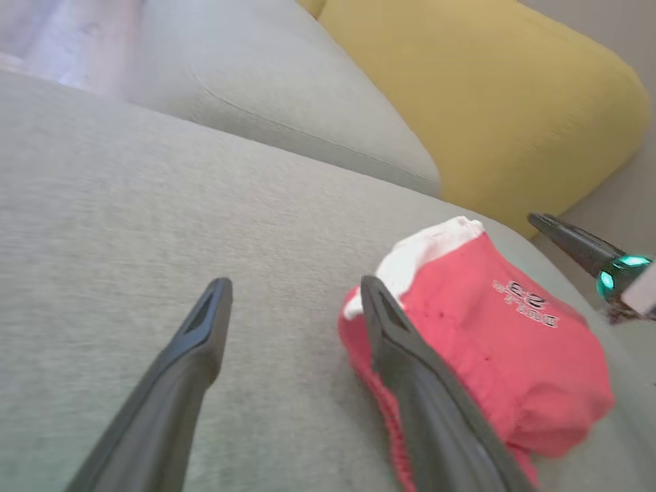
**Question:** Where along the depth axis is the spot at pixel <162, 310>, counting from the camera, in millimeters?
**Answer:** 137 millimeters.

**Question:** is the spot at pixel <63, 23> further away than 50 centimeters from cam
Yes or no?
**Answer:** Yes.

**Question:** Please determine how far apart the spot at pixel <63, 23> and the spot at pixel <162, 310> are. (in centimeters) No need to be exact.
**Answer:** 128 centimeters.

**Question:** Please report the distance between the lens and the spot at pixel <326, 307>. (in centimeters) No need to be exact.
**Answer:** 20 centimeters.

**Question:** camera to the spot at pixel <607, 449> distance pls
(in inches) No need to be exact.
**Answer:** 11 inches.

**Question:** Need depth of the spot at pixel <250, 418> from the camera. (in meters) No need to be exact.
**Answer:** 0.13 meters.

